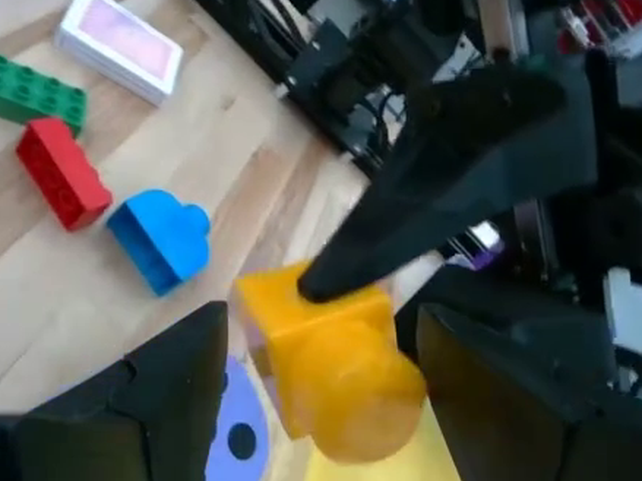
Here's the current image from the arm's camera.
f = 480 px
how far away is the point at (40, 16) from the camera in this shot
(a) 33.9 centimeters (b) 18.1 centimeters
a
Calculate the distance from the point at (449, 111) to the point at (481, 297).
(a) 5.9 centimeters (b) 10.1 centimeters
a
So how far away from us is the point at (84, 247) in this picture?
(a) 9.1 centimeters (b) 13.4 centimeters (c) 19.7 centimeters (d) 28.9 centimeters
d
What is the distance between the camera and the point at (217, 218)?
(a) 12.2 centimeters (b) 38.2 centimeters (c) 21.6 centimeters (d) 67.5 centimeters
b
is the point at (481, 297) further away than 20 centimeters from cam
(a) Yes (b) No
b
